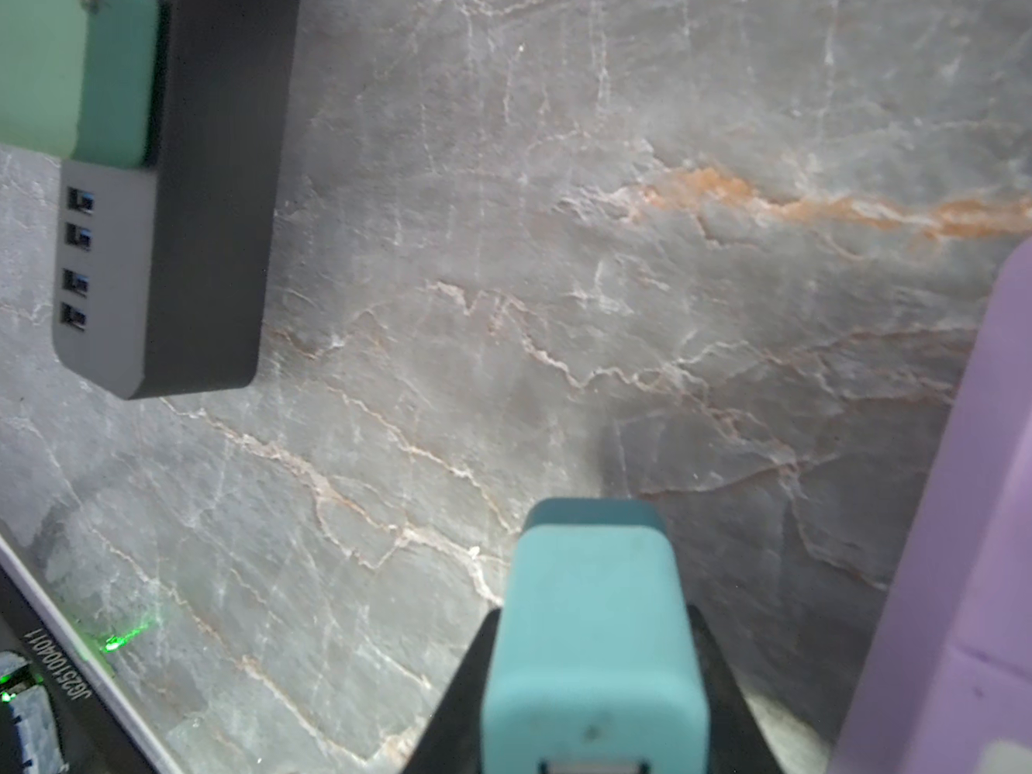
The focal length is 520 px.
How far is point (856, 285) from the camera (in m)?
0.10
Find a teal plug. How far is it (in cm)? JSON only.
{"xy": [592, 704], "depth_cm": 5.7}
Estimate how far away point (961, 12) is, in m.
0.09
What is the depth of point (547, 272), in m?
0.12
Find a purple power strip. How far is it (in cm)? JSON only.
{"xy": [980, 695], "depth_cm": 6.7}
